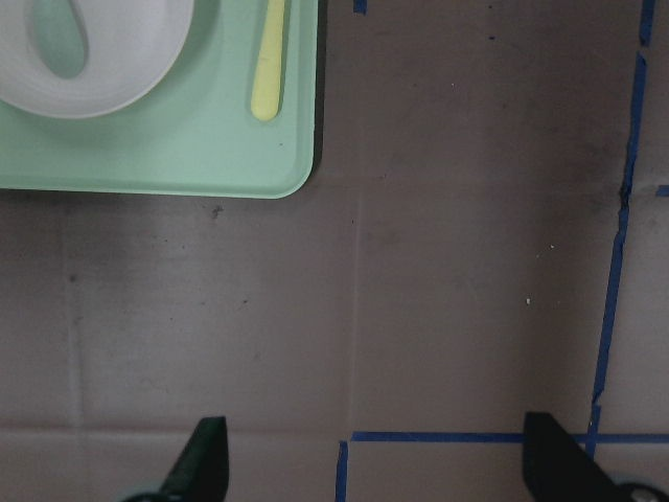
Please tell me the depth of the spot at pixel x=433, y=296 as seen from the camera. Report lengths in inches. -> 16.9in
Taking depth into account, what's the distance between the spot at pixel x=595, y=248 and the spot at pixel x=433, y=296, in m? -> 0.148m
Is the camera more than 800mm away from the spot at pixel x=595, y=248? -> No
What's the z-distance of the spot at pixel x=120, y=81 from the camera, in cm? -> 38.2cm
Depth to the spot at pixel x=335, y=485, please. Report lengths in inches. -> 18.1in
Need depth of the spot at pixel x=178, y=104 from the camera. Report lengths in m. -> 0.388m
